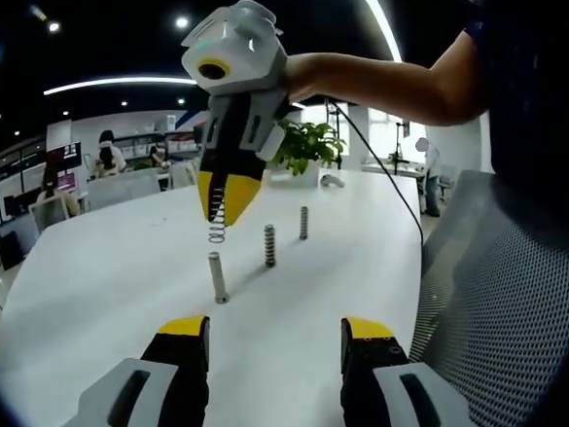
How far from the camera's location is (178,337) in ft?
0.24

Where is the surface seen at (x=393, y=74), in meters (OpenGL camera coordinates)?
(0.137, 0.178, -0.189)

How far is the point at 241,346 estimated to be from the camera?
14.8cm

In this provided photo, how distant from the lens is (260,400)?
0.10 meters

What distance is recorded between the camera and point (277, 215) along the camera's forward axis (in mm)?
524

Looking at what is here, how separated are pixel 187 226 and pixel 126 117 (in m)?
4.91

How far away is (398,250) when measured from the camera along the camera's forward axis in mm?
317

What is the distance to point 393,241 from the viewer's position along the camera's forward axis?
0.35m

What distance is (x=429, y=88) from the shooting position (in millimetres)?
189

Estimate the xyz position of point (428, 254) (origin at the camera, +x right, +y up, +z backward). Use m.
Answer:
(0.256, -0.069, -0.295)

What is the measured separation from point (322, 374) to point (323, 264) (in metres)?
0.18

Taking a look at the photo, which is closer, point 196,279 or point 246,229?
point 196,279

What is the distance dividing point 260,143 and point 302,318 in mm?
167

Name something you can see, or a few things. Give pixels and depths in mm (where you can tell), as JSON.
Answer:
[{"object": "bare pin", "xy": [217, 277], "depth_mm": 194}, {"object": "spring", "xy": [217, 225]}, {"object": "mesh chair", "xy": [498, 304]}]

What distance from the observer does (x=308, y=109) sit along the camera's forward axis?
17.027 ft

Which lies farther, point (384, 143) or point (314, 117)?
point (314, 117)

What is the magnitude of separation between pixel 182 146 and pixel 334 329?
5223 millimetres

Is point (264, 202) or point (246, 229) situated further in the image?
point (264, 202)
